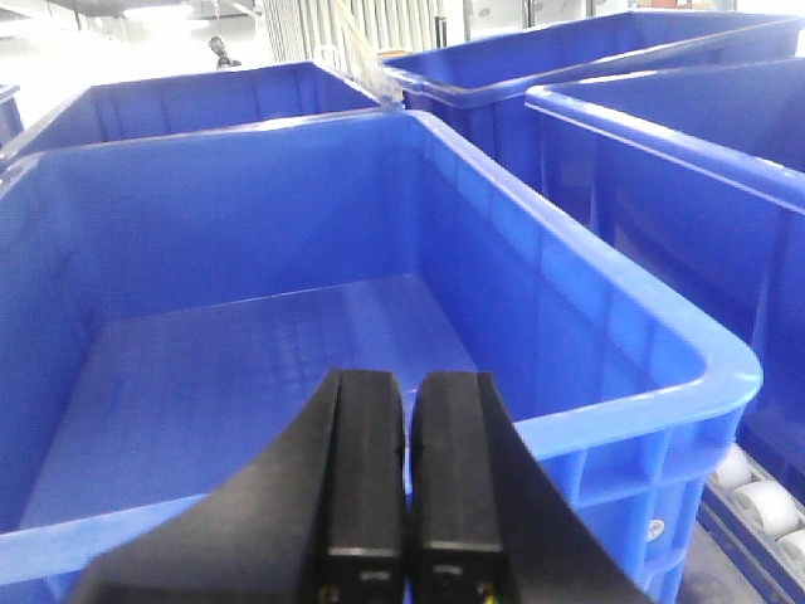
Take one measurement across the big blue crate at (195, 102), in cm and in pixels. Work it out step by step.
True span ≈ 34.6 cm
Edge pixels: (27, 130), (345, 78)
Span in the image = √((345 - 27)² + (130 - 78)²) = 322 px
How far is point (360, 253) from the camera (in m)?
0.58
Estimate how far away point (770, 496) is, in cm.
34.7
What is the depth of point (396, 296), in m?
0.56
